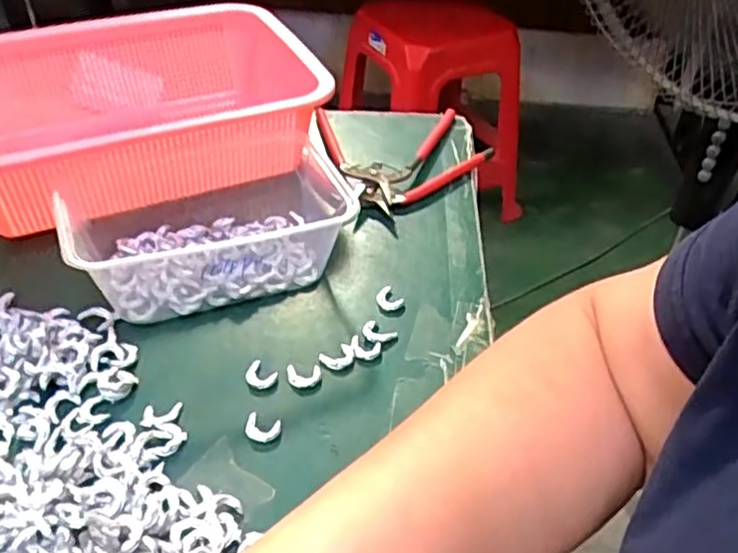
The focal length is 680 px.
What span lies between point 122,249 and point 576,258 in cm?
132.2

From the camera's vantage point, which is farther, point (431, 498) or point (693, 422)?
point (431, 498)

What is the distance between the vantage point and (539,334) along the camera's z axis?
30.5 centimetres

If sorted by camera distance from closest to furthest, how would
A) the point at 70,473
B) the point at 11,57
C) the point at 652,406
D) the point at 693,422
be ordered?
the point at 693,422 < the point at 652,406 < the point at 70,473 < the point at 11,57

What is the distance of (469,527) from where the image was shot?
247 millimetres

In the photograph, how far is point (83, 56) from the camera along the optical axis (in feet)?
1.779

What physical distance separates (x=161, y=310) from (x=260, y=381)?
0.079 meters

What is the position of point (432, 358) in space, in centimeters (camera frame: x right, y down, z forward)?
(3.6, 4.7, 38.7)

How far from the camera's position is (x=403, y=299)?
42.0cm

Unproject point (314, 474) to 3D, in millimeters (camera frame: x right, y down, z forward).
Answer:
(-26, 96, 330)

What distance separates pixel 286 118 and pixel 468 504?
0.292m

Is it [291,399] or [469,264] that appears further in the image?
[469,264]

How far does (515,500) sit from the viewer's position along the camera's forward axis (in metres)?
0.257

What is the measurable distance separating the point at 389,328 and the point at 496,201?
1.312 m

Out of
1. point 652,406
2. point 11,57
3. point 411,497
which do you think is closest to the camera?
point 411,497

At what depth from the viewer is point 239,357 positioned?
38.3 centimetres

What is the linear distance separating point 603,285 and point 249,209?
259 millimetres

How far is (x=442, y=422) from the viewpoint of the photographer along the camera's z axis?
0.909 ft

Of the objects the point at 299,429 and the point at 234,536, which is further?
the point at 299,429

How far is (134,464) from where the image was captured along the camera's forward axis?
32.6 centimetres

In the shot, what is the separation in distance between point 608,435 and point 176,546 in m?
0.192

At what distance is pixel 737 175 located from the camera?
75.1cm

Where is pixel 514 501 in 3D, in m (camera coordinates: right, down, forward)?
(0.055, 0.086, 0.256)
